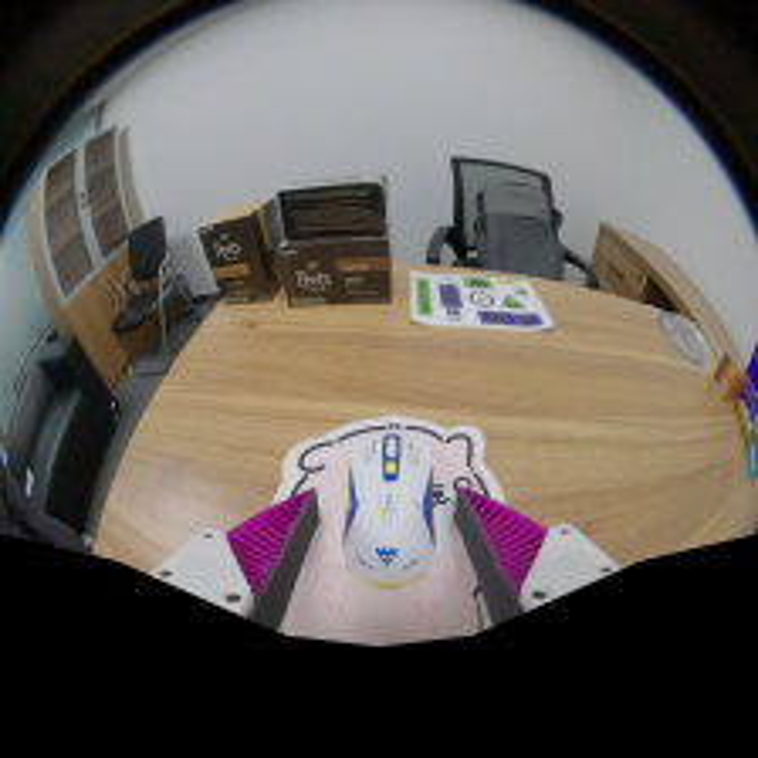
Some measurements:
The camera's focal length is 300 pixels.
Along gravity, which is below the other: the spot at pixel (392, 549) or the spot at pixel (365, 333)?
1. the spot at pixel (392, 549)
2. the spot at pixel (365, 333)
2. the spot at pixel (365, 333)
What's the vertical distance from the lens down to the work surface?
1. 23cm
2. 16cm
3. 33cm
1. 23cm
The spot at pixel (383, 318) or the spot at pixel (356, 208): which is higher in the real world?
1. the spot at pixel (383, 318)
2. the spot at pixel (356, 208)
2. the spot at pixel (356, 208)
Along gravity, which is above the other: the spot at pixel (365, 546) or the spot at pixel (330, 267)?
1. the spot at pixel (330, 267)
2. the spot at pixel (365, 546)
1. the spot at pixel (330, 267)
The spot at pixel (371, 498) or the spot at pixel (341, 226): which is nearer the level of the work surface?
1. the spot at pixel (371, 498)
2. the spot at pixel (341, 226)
1. the spot at pixel (371, 498)
